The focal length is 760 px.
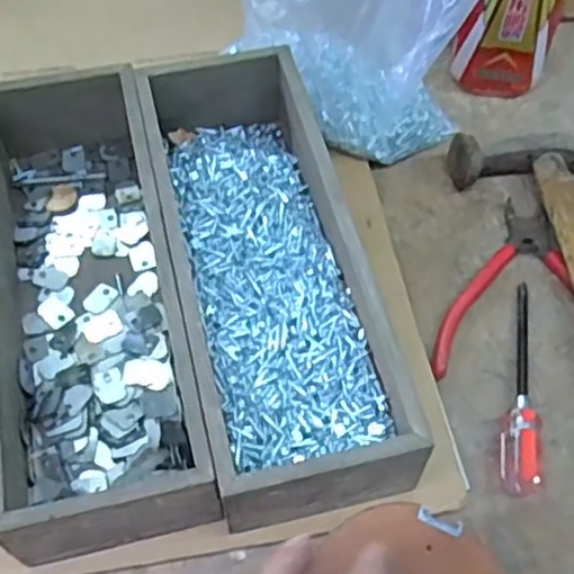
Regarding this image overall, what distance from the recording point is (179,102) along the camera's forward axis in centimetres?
49.4

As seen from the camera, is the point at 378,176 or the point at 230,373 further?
the point at 378,176

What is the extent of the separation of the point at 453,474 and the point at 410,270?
0.14m

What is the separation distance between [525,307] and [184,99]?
9.90 inches

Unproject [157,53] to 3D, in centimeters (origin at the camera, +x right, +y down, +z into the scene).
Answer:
(-9.8, -17.6, 58.5)

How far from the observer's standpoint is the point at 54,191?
19.50 inches

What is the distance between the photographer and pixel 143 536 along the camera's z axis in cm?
36.6

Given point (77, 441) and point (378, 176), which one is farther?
point (378, 176)

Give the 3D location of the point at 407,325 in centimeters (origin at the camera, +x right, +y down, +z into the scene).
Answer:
(7.3, 2.4, 45.3)

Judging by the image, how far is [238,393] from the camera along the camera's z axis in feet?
1.25

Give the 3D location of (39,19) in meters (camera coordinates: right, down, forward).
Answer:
(-0.190, -0.204, 0.598)

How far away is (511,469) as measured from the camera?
0.39 m

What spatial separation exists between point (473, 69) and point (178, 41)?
22.1cm

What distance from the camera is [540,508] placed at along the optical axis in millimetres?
403

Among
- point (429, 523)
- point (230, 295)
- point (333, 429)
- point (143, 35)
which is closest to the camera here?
point (429, 523)

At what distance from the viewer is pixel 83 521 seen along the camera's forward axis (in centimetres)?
33.2

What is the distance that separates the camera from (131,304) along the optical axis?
1.472 feet

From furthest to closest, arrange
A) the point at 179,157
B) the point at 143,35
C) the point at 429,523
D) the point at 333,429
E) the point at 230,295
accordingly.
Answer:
the point at 143,35 > the point at 179,157 > the point at 230,295 > the point at 333,429 > the point at 429,523

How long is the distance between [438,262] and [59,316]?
0.778 ft

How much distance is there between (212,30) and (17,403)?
0.33m

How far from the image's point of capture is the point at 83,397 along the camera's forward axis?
40.5 cm

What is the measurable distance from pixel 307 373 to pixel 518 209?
8.19 inches

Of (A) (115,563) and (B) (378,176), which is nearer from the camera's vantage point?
(A) (115,563)
